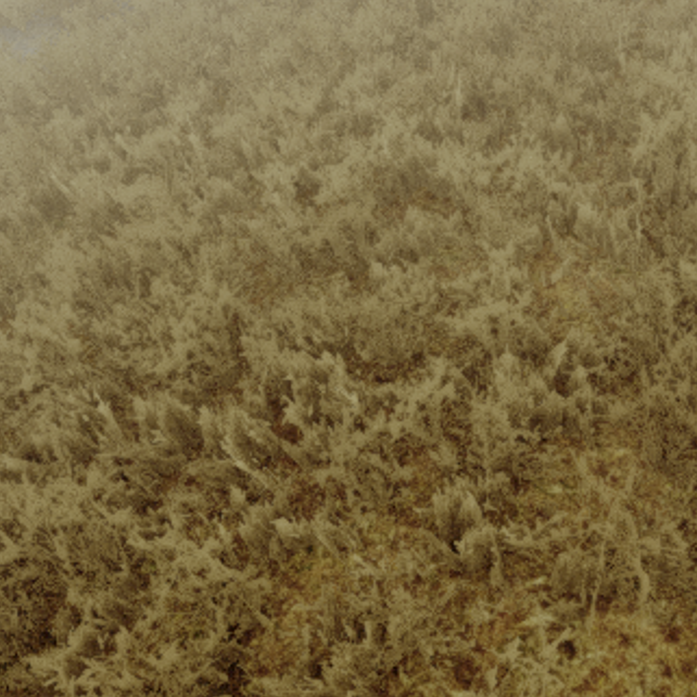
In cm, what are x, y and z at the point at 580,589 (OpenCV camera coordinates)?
(97, 100, 285)

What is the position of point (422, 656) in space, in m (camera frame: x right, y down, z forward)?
(0.31, 1.29, 2.89)

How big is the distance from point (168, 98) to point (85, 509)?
4205mm

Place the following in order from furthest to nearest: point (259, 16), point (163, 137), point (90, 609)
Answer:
1. point (259, 16)
2. point (163, 137)
3. point (90, 609)

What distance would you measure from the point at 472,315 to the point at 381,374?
26.9 inches

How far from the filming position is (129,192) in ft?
17.2

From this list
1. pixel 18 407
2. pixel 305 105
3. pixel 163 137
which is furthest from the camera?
pixel 163 137

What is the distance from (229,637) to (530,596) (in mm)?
1378

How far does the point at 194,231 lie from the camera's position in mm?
4377

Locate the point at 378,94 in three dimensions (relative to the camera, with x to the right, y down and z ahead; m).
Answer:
(0.25, -2.02, 5.53)

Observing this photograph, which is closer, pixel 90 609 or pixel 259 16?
pixel 90 609

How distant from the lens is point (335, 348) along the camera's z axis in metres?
3.96

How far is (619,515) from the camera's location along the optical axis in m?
2.58

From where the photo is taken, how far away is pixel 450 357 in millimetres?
3861

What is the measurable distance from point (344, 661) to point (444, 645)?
40cm

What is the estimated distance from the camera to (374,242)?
13.9 ft

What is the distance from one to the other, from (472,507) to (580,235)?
6.37 feet

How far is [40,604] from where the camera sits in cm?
349

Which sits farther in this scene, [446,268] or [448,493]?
[446,268]

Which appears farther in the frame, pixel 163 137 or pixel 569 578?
pixel 163 137

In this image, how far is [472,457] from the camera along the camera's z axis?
10.3 feet

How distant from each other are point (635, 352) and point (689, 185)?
48.4 inches

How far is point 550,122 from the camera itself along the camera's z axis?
4.38 meters
